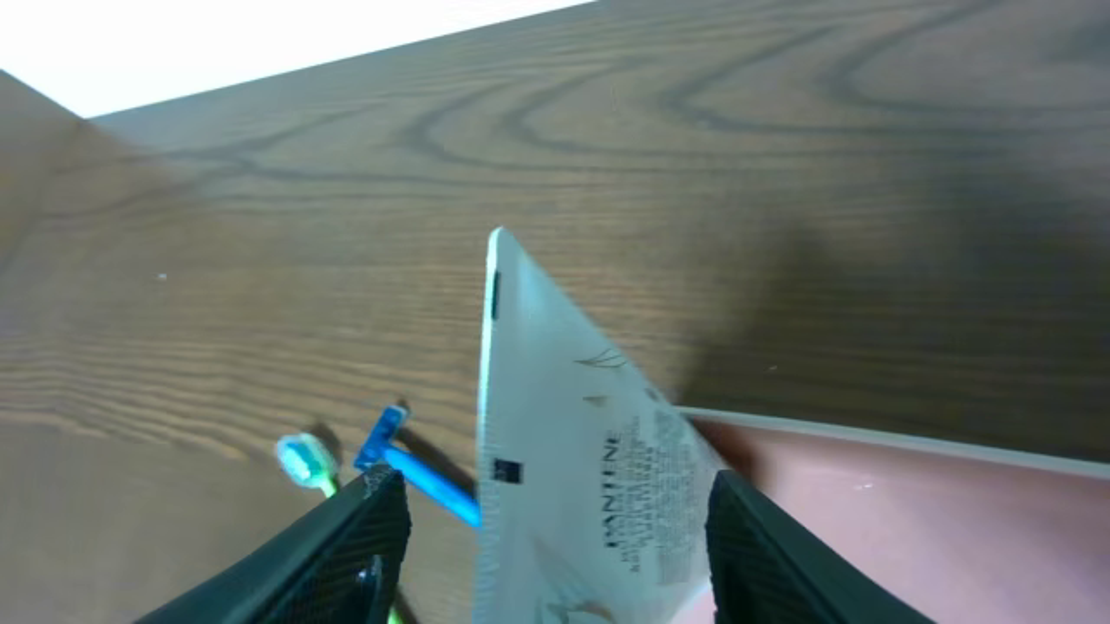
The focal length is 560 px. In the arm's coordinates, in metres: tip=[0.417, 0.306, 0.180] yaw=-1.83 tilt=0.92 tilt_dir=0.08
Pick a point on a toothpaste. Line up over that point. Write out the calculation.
Toothpaste: at (599, 467)
Going straight down, the gripper lands at: (548, 516)
Gap right in the image ~ 0.008 m
Gap up in the image ~ 0.008 m
Image right, in the arm's axes = (cos(yaw), sin(yaw)) = (cos(-1.83), sin(-1.83)) = (-0.256, -0.967)
Image up, in the arm's axes = (-sin(yaw), cos(yaw)) = (0.967, -0.256)
Move = gap right * image right + gap up * image up = 0.008 * (-0.256, -0.967) + 0.008 * (0.967, -0.256) = (0.006, -0.010) m
Target = tip + move = (0.417, 0.306) + (0.006, -0.010) = (0.423, 0.296) m
Length of the move = sqrt(0.006**2 + (-0.010)**2) = 0.012 m
Already lined up (within 0.02 m)? 0.012 < 0.02, so yes
